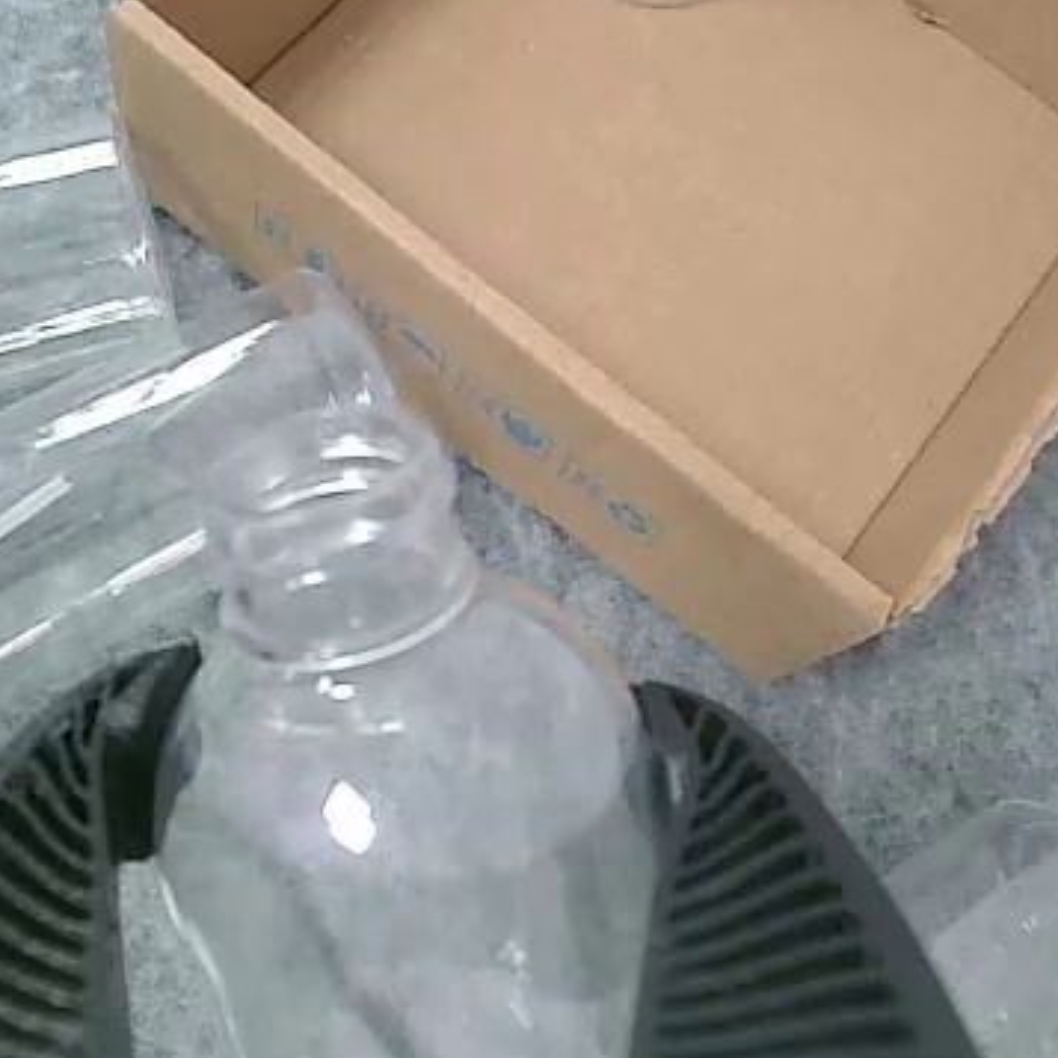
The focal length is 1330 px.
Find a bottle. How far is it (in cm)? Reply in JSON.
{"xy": [410, 869], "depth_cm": 11.6}
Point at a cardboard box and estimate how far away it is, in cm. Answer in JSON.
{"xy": [760, 271], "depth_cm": 27.7}
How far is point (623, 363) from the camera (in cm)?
26.5
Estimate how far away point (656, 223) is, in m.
0.28
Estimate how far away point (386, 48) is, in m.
0.29
